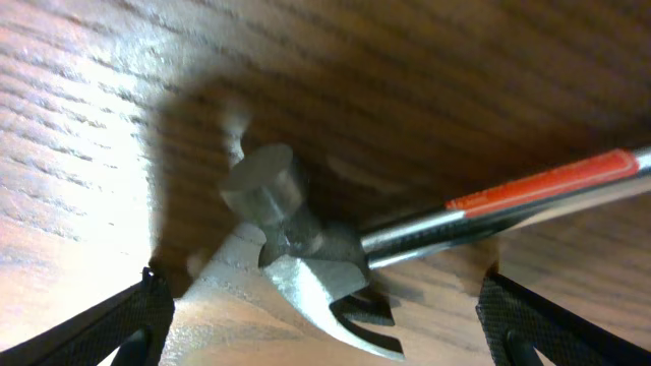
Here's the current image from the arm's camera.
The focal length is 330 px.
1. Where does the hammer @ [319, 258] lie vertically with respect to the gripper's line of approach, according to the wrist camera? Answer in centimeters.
2.8 up
